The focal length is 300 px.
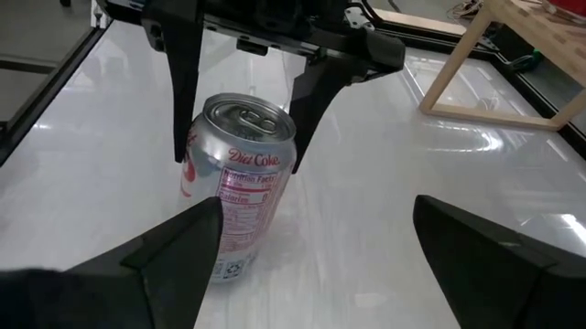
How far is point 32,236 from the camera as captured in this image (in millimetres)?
222

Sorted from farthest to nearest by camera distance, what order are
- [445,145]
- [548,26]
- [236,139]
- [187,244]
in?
[445,145]
[548,26]
[236,139]
[187,244]

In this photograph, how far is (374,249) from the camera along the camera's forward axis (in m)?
0.272

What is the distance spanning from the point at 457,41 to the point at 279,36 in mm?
639

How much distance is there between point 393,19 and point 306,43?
22.64 inches

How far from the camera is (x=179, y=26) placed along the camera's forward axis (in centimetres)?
14.5

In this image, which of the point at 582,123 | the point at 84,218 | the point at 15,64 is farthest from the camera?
the point at 15,64

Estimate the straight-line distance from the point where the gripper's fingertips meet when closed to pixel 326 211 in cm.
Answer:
18.4

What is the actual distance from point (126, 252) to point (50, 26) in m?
1.982

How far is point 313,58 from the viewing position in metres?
0.195

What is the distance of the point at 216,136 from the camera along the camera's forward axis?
0.508 feet

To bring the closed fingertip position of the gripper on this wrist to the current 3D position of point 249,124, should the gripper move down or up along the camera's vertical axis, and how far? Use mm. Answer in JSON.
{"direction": "up", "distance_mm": 41}

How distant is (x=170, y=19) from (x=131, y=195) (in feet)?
0.571

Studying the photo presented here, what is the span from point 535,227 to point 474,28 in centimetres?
24.4

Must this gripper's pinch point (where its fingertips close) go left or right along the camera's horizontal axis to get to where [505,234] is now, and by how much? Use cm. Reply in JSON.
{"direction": "right", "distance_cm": 4.4}

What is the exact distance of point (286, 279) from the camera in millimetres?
238

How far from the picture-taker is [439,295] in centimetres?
25.3

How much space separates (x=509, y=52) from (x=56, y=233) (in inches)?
32.71

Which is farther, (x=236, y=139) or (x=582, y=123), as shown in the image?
(x=582, y=123)

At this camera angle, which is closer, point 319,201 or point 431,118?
point 319,201

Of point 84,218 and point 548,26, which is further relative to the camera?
point 548,26

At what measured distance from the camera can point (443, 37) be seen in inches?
25.63

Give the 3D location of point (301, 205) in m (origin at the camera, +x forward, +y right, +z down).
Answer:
(0.289, 0.009, 0.040)

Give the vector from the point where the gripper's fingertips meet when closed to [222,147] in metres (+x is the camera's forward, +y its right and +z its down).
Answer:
(0.044, -0.047, -0.027)

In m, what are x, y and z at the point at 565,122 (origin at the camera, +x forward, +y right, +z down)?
(0.486, 0.451, -0.070)

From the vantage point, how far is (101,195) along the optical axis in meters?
0.255

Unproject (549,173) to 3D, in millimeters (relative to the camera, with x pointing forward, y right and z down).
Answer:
(407, 357, 12)
